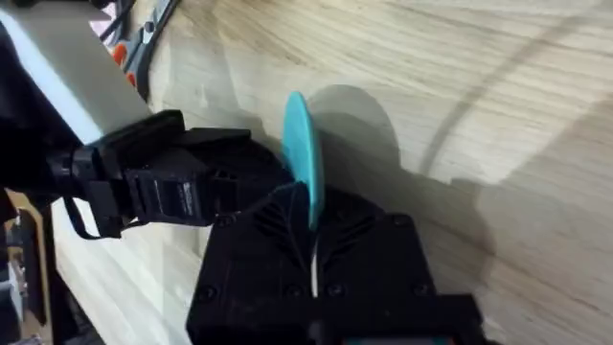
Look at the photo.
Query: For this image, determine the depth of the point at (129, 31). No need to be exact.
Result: 41 cm.
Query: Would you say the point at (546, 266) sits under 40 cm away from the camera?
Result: Yep.
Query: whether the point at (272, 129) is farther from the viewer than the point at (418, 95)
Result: Yep.
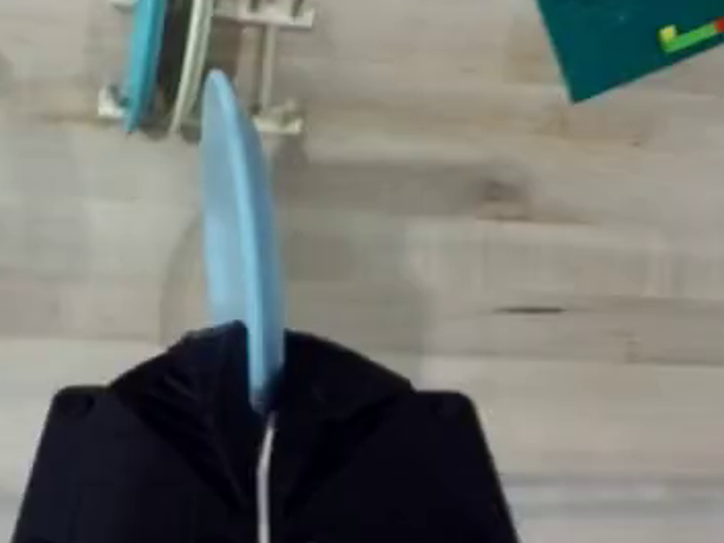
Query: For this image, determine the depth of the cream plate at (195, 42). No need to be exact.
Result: 36 cm.
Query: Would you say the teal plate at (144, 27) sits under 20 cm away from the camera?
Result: Nope.
